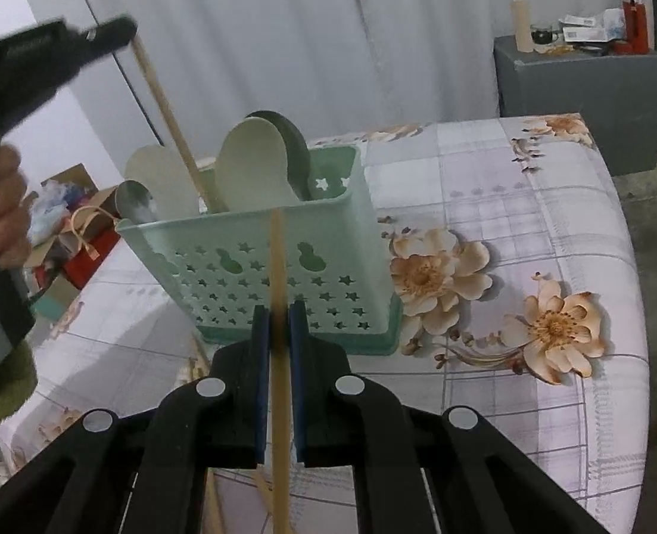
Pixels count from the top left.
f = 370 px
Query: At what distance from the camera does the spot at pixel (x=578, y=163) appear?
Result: 343 millimetres
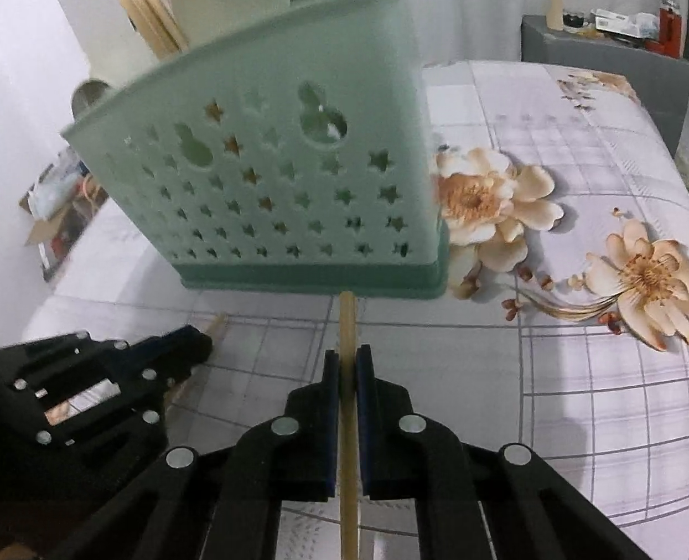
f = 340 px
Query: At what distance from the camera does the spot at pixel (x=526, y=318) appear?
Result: 150 millimetres
